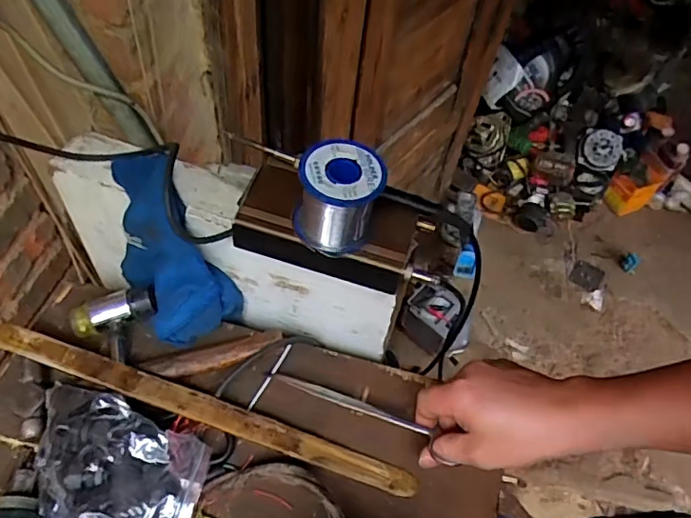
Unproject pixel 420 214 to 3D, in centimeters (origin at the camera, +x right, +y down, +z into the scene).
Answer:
(6.2, -3.7, 43.8)

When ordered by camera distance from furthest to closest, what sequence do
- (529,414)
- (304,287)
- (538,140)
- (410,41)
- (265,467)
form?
(538,140)
(410,41)
(304,287)
(265,467)
(529,414)

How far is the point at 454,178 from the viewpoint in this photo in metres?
1.21

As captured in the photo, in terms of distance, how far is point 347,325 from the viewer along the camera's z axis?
0.51 m

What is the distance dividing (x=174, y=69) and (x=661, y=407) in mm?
552

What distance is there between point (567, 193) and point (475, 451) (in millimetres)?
929

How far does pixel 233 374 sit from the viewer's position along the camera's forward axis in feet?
1.61

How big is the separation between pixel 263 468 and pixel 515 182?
0.96 meters

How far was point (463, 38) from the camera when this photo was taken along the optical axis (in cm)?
74.6

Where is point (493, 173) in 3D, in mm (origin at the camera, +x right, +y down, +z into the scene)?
(338, -194, 1209)

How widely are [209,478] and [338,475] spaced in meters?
0.11

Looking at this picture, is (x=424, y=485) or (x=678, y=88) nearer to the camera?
(x=424, y=485)

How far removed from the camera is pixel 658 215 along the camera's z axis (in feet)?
3.86

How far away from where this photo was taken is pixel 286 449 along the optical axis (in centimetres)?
44.7

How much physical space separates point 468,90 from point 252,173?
22.87 inches

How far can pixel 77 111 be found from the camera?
1.752 ft

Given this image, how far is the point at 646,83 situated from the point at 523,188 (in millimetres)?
311

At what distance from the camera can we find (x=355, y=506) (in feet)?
1.44

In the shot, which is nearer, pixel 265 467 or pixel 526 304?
pixel 265 467

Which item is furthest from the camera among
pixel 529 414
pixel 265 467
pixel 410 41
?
pixel 410 41

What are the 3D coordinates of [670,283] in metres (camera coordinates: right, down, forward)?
(0.720, 0.054, 1.173)

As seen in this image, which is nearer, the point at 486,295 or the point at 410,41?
the point at 410,41

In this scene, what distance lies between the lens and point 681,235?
117.4cm
